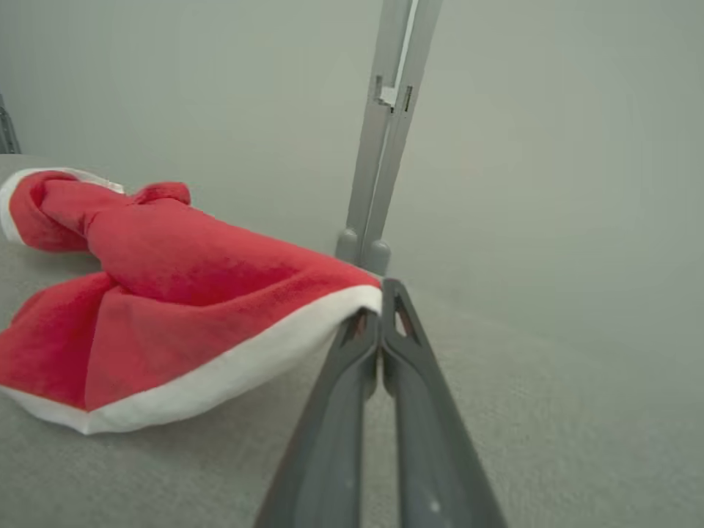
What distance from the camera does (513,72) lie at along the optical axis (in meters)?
0.459

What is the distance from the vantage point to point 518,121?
482mm

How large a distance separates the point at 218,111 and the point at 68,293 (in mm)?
584

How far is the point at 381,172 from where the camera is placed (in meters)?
0.600

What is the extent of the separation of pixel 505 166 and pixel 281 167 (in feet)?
1.284

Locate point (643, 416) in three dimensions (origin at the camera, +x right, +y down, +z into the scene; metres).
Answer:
(0.227, 0.119, 0.266)

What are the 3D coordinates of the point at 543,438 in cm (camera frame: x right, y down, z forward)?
(12.7, 11.5, 23.2)

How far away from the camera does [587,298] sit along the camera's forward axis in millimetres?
551

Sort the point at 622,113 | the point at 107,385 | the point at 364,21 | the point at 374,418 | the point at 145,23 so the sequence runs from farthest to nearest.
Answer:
the point at 145,23 → the point at 364,21 → the point at 622,113 → the point at 374,418 → the point at 107,385

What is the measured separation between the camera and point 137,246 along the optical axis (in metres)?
0.178

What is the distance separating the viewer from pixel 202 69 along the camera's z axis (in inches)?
25.47

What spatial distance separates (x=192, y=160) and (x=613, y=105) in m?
0.730

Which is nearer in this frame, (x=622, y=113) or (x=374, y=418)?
(x=374, y=418)

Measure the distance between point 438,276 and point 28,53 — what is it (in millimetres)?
1023

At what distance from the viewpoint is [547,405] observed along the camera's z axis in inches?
10.08

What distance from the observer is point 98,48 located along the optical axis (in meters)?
0.717

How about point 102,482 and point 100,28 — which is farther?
point 100,28
